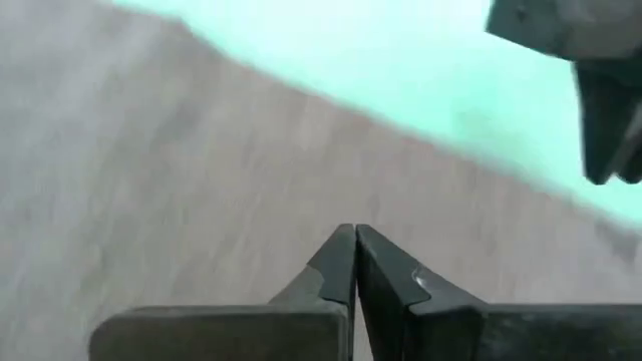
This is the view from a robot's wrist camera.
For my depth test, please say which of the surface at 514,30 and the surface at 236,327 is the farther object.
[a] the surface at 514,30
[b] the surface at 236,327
a
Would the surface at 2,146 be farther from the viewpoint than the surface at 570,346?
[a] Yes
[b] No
a
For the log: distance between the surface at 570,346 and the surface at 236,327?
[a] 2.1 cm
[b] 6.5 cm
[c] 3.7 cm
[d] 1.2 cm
c
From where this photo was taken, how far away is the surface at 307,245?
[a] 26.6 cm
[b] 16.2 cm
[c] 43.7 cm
b
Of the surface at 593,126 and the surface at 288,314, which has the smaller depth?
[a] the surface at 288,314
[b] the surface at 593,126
a
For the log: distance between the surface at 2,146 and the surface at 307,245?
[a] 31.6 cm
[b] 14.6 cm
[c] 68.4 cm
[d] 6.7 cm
b
